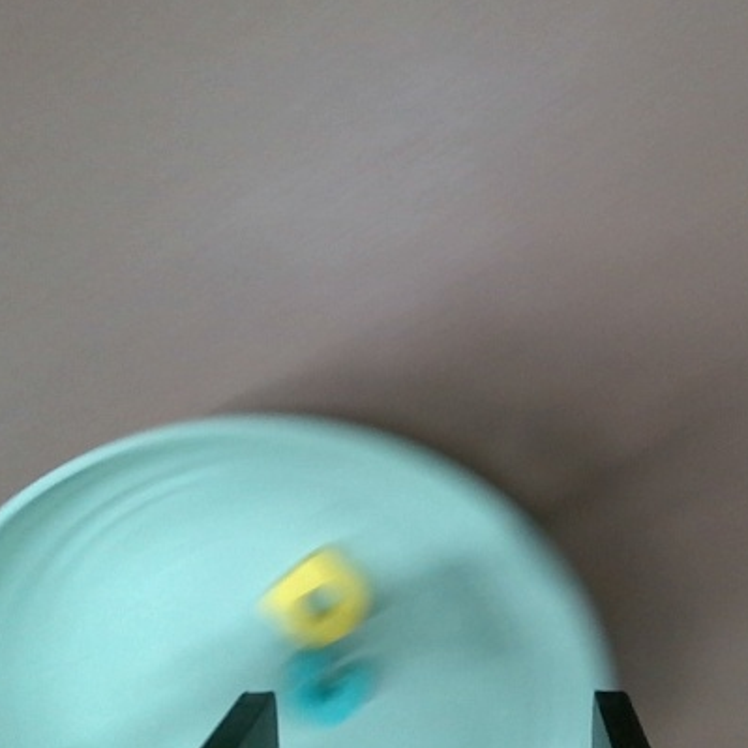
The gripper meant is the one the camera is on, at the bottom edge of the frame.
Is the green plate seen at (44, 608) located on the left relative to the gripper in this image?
yes
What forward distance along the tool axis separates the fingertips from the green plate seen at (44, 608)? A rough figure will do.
I'd say 4 centimeters.
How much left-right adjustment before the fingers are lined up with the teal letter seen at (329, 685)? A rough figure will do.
Something like 4 centimeters left.
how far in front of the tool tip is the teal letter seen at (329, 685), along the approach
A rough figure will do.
Around 6 centimeters to go.
